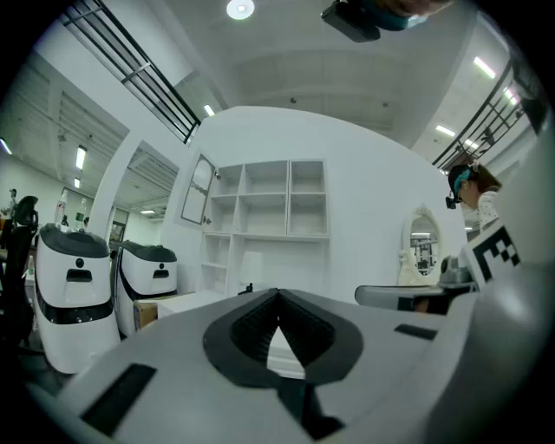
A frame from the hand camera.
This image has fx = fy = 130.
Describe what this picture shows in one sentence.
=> A wide-angle view over a gripper with black fingers shows a bright white room with an empty wall-mounted shelving unit, white robot-like machines on the left, and a person wearing headgear beside a mirror on the right.
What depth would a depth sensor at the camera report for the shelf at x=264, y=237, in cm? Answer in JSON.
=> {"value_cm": 96.1}
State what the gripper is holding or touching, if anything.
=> The gripper does not appear to be holding anything.
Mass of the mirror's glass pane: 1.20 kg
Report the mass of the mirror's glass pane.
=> The mirror's glass pane has a mass of 1.20 kg.
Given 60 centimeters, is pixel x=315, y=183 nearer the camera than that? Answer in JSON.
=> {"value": false}
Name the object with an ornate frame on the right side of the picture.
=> It is an oval mirror in a decorative white frame.
